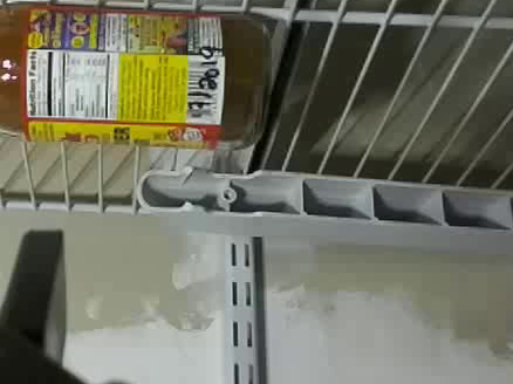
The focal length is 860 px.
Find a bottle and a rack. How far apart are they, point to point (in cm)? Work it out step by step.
Bottle: at (61, 73), depth ≈ 41.0 cm
Rack: at (508, 41), depth ≈ 47.7 cm
Difference across the image ≈ 24.3 cm
Depth difference = 47.7 − 41.0 = 6.7 cm
Total distance = √(difference across the image² + depth difference²) = √(24.3² + 6.7²) = 25.2 cm
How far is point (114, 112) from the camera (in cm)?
41.5
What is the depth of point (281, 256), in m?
0.666
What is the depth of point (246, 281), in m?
0.653
